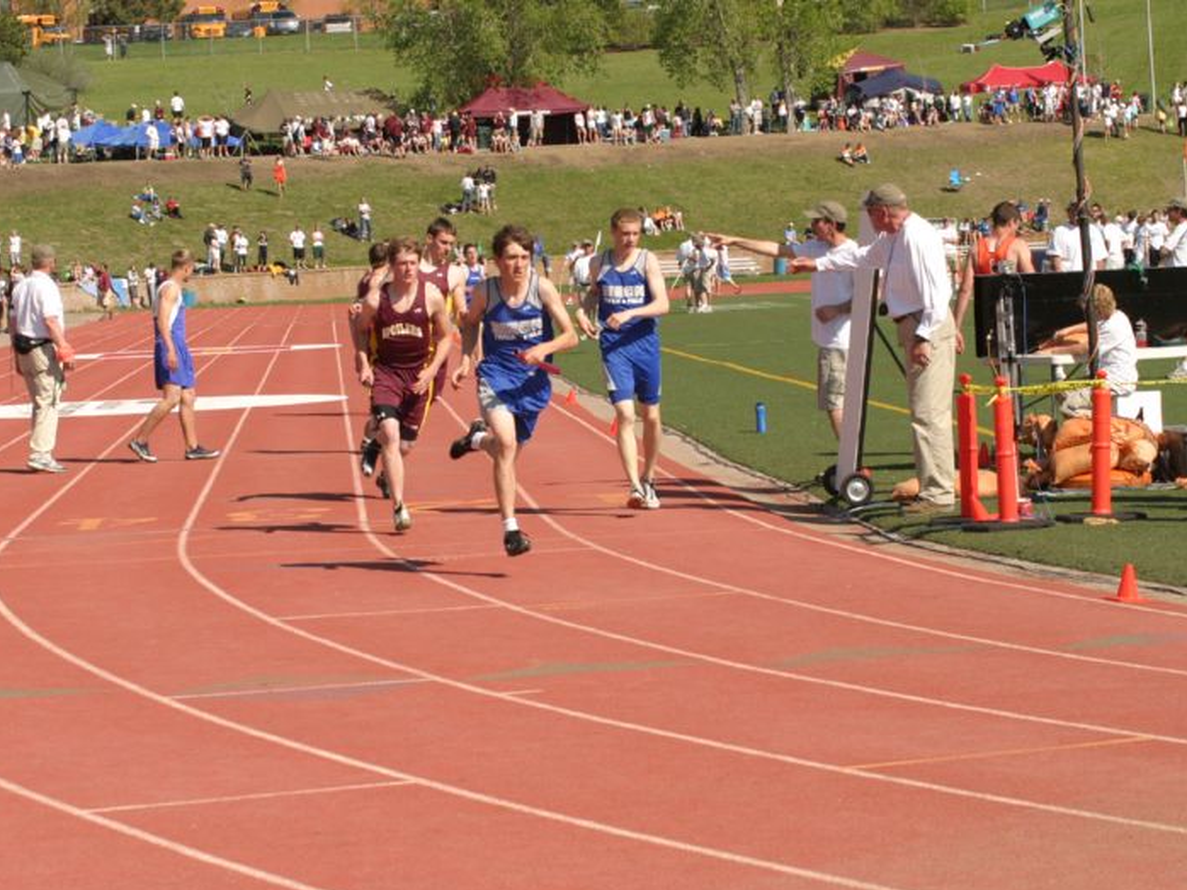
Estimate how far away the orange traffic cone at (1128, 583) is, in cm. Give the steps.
Edge pixels: (1128, 563), (1128, 603)
Real span ~ 18.6 cm
Span in the image = 603 - 563 = 40 px
Focal length ~ 2230 px
Distance = focal length * real span / span in the image = 2230 * 18.6 / 40 = 1037.0 cm
